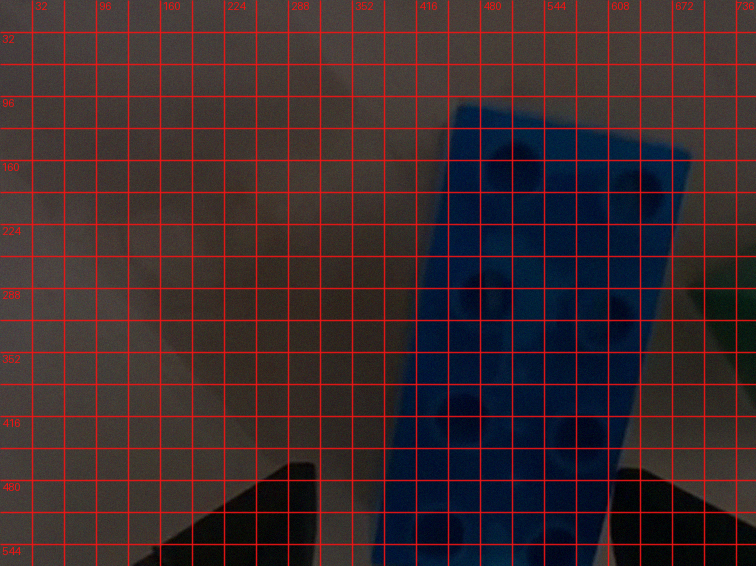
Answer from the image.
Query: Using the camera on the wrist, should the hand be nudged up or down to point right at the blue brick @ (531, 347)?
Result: Direction: up.
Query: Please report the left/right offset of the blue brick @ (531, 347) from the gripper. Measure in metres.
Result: Estimate: 0.007 meters right.
